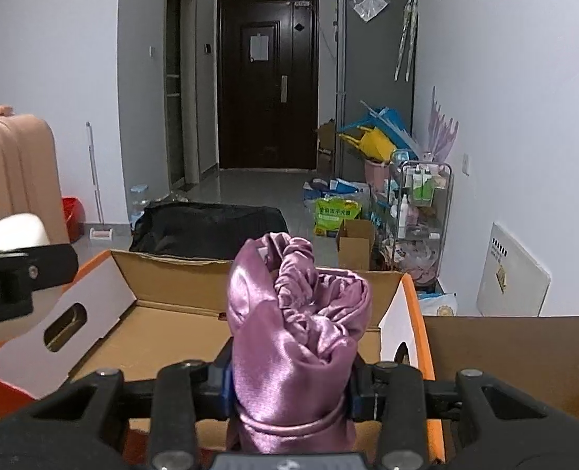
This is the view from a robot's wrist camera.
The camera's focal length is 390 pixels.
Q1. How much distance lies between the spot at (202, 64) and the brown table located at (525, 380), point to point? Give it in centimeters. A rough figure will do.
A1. About 418 cm.

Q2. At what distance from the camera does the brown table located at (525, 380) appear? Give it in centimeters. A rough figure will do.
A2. About 30 cm.

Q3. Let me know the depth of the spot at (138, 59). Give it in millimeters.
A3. About 2499 mm.

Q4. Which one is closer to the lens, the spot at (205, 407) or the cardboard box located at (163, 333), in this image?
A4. The spot at (205, 407).

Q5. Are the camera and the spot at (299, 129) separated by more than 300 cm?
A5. Yes.

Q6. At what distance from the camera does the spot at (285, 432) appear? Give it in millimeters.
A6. About 90 mm.

